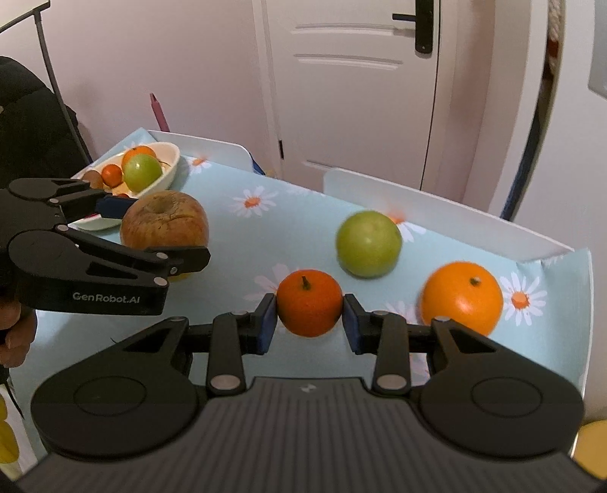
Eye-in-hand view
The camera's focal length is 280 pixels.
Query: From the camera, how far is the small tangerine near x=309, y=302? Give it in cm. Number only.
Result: 12.6
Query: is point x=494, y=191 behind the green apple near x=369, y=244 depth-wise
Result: yes
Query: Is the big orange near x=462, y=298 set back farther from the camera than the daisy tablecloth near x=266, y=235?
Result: no
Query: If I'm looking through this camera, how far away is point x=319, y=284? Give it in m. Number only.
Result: 0.131
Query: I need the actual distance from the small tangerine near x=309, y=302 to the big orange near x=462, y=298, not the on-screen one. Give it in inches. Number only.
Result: 3.8
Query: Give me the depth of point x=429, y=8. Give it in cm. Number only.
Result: 65.2
